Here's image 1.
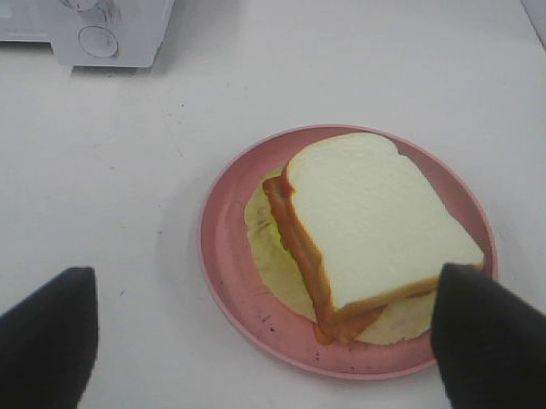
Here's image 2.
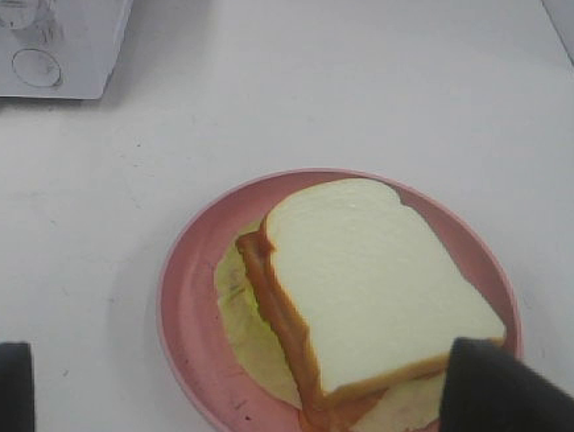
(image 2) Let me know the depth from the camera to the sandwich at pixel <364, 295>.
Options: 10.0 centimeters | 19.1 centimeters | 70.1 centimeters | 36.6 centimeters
36.6 centimeters
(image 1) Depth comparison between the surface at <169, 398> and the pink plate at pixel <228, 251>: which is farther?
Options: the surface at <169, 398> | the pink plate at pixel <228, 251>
the pink plate at pixel <228, 251>
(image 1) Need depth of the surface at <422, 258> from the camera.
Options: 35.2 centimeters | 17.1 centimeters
35.2 centimeters
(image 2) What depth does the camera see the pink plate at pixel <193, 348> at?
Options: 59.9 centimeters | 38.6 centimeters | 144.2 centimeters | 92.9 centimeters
38.6 centimeters
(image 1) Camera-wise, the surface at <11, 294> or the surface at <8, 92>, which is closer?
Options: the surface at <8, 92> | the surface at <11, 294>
the surface at <11, 294>
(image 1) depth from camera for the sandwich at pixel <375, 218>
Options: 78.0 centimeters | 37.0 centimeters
37.0 centimeters
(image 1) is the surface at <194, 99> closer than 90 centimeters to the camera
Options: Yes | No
Yes
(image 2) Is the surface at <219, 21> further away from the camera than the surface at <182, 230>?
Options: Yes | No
Yes
